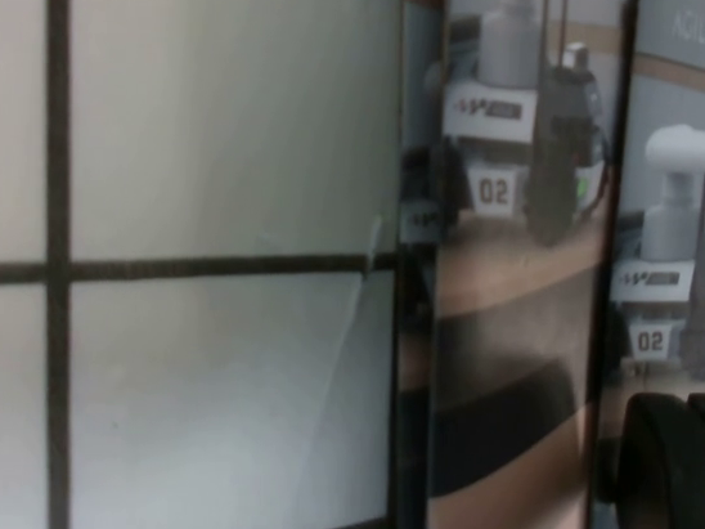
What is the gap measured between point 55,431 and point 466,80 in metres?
0.083

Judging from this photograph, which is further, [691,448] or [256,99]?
[256,99]

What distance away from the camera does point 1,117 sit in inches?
4.51

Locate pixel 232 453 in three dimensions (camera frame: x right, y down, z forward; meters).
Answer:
(-0.021, 0.034, 0.140)

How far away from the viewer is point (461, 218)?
0.328 feet

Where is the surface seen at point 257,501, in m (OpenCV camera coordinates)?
(-0.017, 0.043, 0.143)

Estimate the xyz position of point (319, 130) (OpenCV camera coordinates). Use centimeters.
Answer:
(-0.6, -2.5, 14.2)

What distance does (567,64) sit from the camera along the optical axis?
0.102m

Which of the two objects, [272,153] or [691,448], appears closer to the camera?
[691,448]

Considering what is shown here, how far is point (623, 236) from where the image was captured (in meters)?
0.116

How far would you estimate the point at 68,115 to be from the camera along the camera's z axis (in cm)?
11.9

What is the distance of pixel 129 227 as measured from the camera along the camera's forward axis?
0.126 metres

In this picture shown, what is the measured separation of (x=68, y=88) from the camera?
119 millimetres

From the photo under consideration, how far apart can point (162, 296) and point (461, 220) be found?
0.056m

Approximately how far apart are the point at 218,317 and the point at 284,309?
0.013 metres

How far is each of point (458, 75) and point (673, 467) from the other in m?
0.053

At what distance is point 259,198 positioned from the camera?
0.137 metres

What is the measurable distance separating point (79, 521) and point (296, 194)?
6.5cm

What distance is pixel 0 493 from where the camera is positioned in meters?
0.120
